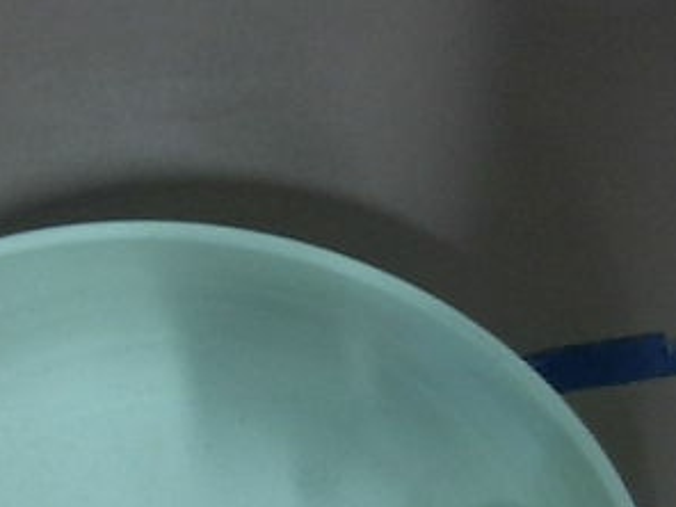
I need to know: is pixel (270, 343) over 10 centimetres from the camera? Answer yes or no. Yes.
Can you estimate how far pixel (451, 293) is from pixel (62, 304)? Roughly is fine. 8 centimetres.
Camera-to-pixel (489, 170) range? Roughly is fine. 21 centimetres.
I'd like to know the distance between pixel (489, 170) and pixel (314, 42). Roughly is fine. 4 centimetres.
Give me the range from the camera to pixel (62, 304). Roughly is fine. 21 centimetres.
how far away is pixel (167, 245) from pixel (368, 382)
Roughly is fine. 5 centimetres.
the depth at pixel (451, 293)? Roughly is fine. 22 centimetres.
Depth to pixel (167, 245), please. Roughly is fine. 19 centimetres.
